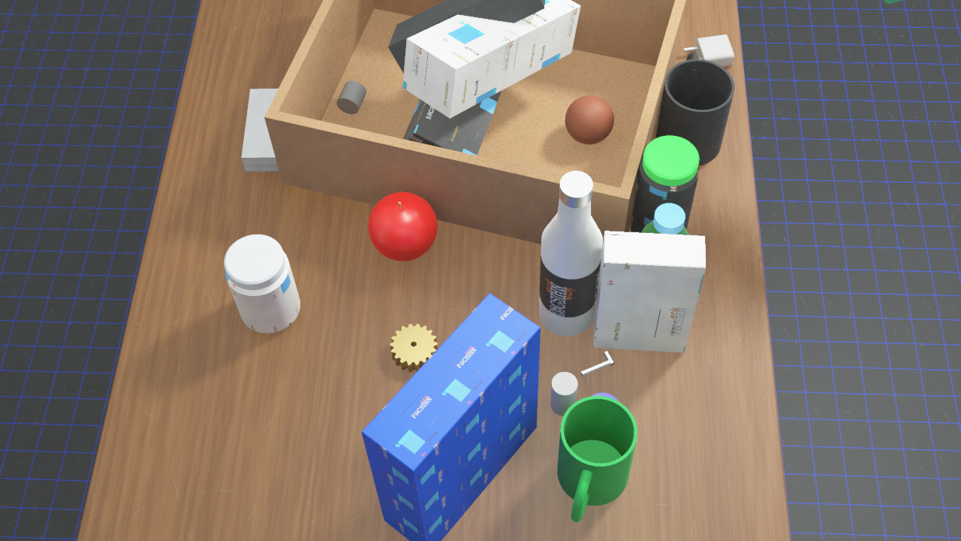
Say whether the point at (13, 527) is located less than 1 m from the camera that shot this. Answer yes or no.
no

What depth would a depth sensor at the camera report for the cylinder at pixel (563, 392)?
roughly 1.2 m

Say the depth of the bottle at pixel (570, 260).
roughly 1.1 m

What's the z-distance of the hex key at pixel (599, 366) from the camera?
roughly 1.2 m

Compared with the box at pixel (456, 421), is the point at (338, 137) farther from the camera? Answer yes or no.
yes

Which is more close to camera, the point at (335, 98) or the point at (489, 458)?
the point at (489, 458)

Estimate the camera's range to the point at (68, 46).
roughly 2.5 m

